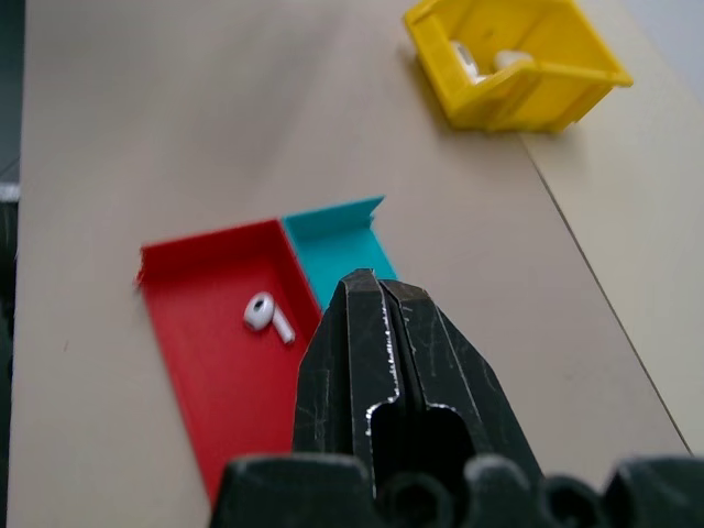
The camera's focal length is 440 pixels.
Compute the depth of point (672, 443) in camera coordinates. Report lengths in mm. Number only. 290
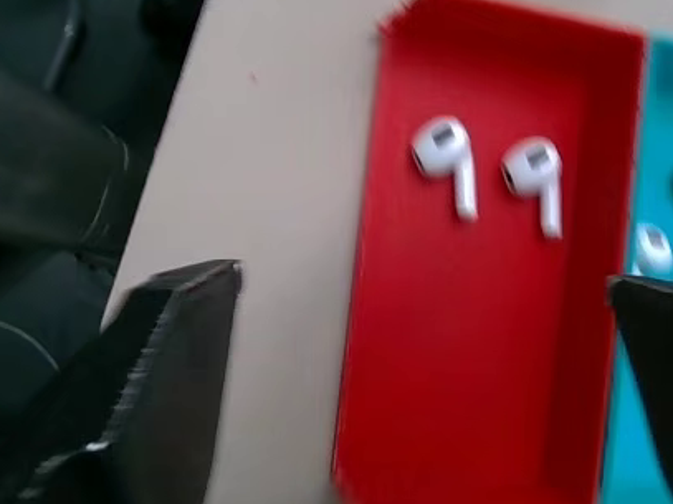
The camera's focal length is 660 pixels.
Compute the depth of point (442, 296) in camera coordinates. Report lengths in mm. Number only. 206
